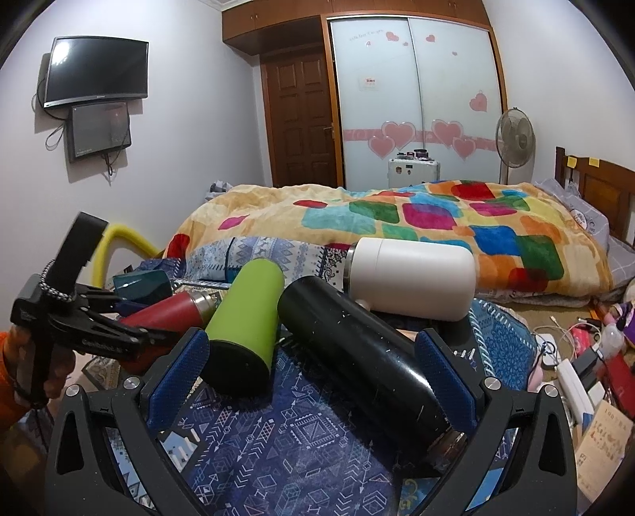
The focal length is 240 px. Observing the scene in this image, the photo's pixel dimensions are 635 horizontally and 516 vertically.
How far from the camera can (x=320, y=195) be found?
3.229ft

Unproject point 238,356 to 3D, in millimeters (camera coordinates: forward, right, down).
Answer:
(163, -52, 67)

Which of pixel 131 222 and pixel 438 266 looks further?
pixel 131 222

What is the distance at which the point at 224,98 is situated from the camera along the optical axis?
1.829 m

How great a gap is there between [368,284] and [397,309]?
0.042 metres

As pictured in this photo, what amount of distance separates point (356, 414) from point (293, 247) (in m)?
0.407

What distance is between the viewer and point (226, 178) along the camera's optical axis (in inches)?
80.73

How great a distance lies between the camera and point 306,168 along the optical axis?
2625mm

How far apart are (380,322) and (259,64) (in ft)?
10.323

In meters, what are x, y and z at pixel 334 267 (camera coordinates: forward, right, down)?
(0.521, 0.051, 0.009)

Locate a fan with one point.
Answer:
(514,135)

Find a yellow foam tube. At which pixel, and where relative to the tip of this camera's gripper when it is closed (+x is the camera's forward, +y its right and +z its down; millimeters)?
(119, 238), offset (929, -1059, -174)

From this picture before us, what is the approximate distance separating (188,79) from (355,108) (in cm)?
137.8

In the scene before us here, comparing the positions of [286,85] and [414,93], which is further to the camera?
[286,85]

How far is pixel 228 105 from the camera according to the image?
189.7 centimetres

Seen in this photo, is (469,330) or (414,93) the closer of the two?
(469,330)

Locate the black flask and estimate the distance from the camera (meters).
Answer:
(357, 357), 0.150 meters

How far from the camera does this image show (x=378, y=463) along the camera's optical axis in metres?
0.120

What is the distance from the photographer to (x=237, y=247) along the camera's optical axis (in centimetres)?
55.6

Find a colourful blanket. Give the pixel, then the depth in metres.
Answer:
[397, 222], 0.623 metres

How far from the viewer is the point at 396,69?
4.720 ft
